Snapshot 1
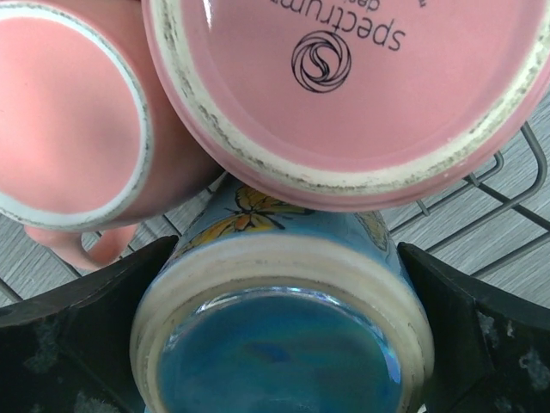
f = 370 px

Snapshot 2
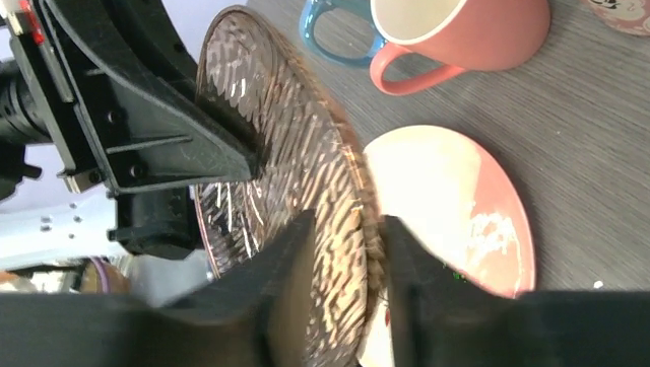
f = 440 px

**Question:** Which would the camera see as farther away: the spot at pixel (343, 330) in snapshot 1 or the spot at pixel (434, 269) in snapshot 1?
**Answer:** spot at pixel (434, 269) in snapshot 1

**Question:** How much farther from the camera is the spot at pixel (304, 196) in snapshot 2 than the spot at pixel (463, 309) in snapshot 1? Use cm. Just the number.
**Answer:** 7.6

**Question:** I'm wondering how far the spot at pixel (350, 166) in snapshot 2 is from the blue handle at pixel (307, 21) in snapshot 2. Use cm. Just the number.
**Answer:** 23.3

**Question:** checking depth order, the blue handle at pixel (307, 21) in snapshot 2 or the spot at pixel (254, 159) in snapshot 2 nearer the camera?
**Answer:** spot at pixel (254, 159) in snapshot 2

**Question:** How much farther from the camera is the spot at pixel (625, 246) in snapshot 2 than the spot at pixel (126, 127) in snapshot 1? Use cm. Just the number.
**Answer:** 14.2

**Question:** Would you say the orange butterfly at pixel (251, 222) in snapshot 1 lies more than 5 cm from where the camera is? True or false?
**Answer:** true

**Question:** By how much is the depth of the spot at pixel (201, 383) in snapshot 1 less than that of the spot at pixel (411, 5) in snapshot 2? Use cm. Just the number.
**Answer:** 18.5

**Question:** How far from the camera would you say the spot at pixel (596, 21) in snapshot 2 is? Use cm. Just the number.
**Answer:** 25.8

